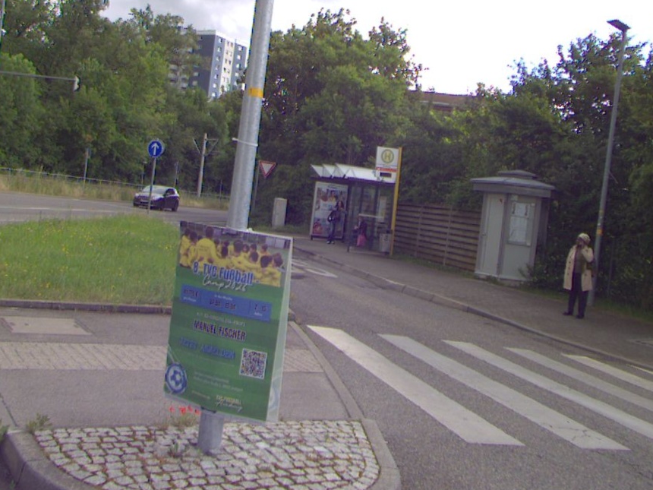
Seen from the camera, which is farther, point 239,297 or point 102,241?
point 102,241

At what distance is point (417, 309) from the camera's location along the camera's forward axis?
537 inches

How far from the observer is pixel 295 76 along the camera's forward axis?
42.4 m

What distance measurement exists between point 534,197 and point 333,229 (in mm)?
10716

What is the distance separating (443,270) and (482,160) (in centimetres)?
390

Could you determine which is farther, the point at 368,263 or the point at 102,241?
the point at 368,263

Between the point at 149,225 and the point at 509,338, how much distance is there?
13.0 metres

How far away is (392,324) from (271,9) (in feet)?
25.3

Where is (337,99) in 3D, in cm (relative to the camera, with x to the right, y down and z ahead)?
(45, -597, 3164)

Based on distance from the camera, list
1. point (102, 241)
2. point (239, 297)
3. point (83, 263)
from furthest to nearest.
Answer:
point (102, 241) → point (83, 263) → point (239, 297)

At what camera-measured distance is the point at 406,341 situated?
1000cm

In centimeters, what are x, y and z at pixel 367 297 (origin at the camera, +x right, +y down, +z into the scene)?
(77, 94, 1419)

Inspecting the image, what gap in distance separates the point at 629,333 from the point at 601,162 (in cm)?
612

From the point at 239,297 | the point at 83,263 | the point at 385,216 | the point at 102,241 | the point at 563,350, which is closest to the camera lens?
the point at 239,297

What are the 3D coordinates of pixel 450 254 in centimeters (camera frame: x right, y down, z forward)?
(364, 25, 2214)

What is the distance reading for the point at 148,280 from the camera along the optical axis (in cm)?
1031

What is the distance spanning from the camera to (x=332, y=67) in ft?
115

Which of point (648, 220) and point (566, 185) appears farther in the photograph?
point (566, 185)

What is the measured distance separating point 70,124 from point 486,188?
217 feet

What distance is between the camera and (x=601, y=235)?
16.6 meters

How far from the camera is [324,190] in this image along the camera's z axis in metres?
28.8

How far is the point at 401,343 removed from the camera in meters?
9.91

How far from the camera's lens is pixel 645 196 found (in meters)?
16.8
